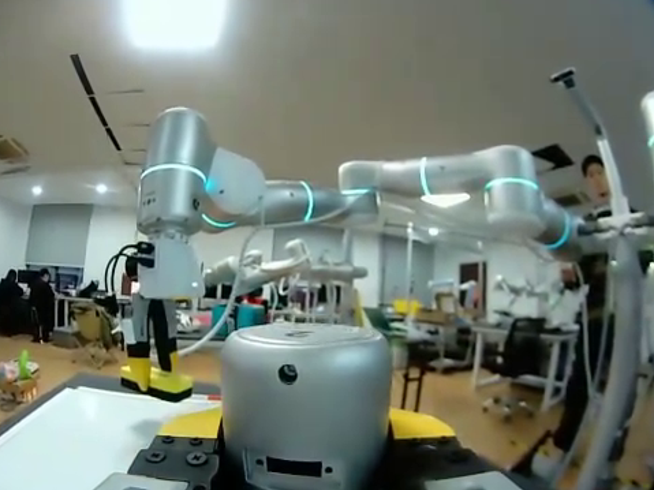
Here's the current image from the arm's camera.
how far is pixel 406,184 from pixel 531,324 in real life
2.39 m

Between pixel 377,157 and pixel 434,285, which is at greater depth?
pixel 434,285

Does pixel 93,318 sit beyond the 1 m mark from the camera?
yep

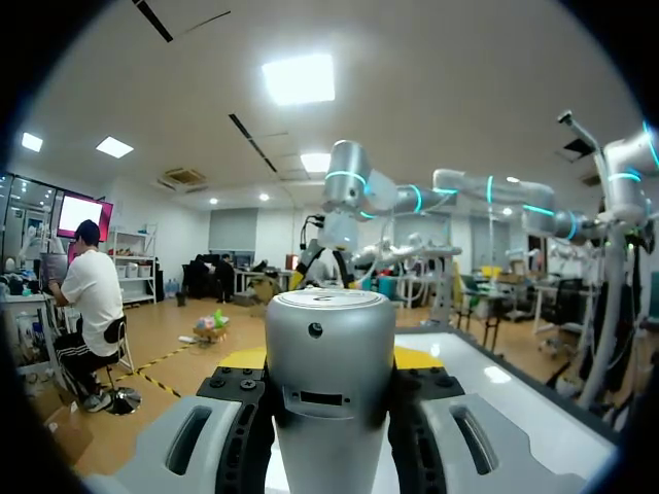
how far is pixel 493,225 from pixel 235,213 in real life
6.44 m

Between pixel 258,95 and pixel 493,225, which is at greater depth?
pixel 493,225

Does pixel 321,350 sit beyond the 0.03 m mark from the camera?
yep

